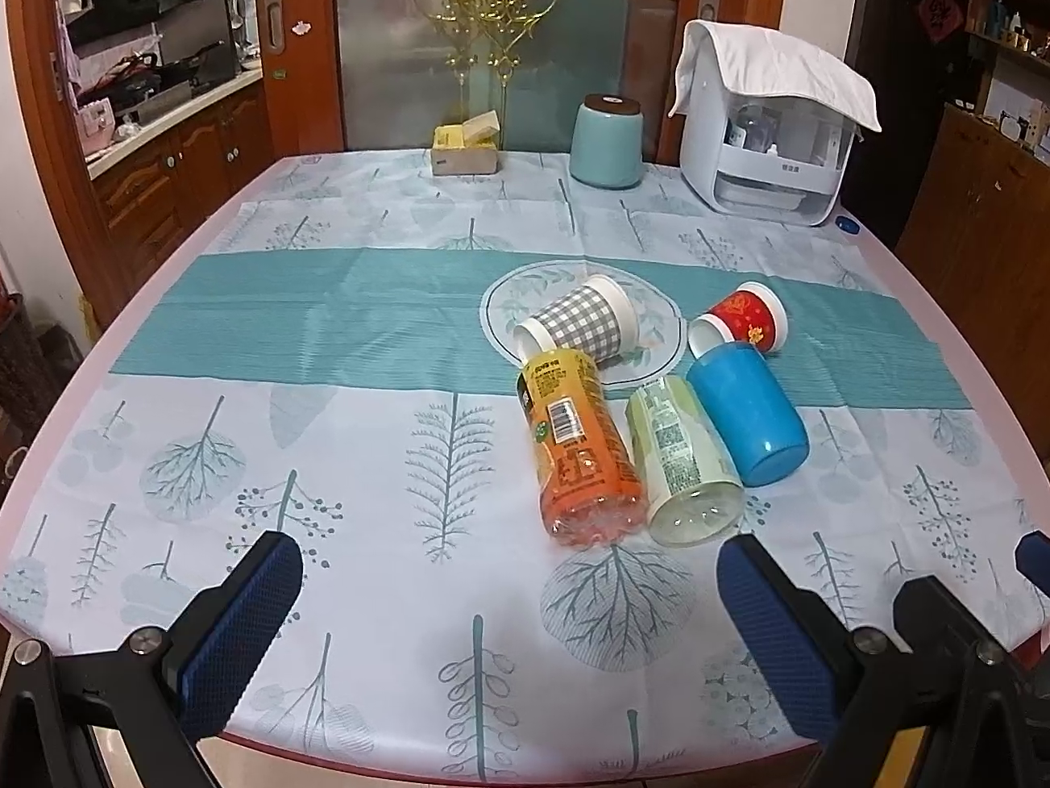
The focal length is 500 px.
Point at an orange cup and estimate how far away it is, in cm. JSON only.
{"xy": [578, 452], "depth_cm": 31.5}
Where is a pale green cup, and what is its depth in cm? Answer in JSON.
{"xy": [686, 472], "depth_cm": 30.4}
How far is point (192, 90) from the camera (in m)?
1.491
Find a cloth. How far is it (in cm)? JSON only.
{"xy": [782, 69], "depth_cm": 55.9}
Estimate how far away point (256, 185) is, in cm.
78.7
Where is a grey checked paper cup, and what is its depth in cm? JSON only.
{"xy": [585, 324], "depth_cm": 41.8}
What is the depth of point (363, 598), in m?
0.299
